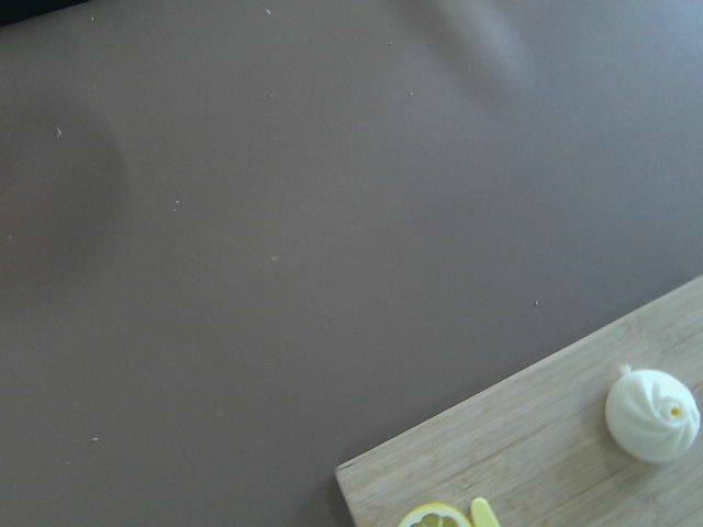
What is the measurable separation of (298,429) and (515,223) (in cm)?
24.2

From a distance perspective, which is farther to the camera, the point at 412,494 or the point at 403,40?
the point at 403,40

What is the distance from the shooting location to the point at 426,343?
390 mm

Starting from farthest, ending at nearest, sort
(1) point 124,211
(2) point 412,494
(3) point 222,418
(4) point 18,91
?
(4) point 18,91
(1) point 124,211
(3) point 222,418
(2) point 412,494

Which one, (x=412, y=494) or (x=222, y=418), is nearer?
(x=412, y=494)

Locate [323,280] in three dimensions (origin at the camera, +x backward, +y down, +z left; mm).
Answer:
(-400, 12, 22)

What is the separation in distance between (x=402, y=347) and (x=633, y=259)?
0.210m

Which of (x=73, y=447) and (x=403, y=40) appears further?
(x=403, y=40)

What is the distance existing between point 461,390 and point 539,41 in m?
0.344

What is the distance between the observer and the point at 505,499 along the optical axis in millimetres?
341

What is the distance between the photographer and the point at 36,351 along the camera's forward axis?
36.8 centimetres

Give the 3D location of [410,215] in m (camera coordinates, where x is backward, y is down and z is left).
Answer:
(-0.424, -0.042, -0.049)

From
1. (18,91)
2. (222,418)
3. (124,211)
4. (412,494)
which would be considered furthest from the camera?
(18,91)

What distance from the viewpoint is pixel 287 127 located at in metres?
0.443

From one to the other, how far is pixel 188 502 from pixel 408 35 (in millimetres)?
435

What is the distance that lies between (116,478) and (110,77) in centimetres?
33.1

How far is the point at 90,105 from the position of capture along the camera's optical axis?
1.435 ft

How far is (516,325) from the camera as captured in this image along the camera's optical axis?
39.9 cm

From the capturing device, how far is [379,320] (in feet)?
1.291

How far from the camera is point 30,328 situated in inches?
14.69

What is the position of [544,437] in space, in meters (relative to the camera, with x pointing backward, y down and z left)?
(-0.356, 0.120, -0.135)

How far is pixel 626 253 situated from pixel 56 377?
454mm

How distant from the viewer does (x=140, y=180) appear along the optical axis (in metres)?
0.417
